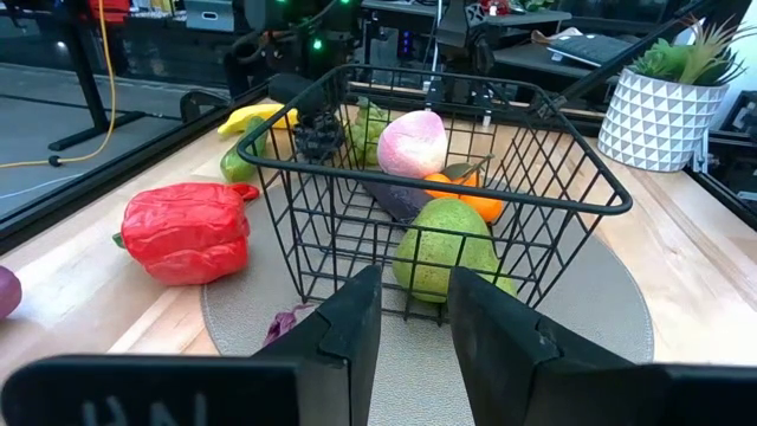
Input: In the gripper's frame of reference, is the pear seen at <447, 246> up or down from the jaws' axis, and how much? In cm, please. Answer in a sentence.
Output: The TCP, moving up or down in the gripper's own frame to center on the pear seen at <447, 246>, needs to go 5.7 centimeters down.
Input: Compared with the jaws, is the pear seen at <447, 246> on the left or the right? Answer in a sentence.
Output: The lateral correction needed for the pear seen at <447, 246> is to the right.
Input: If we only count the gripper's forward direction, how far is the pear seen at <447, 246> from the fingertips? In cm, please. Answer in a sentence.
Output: The gripper's remaining advance to be level with the pear seen at <447, 246> is 14.9 centimeters.
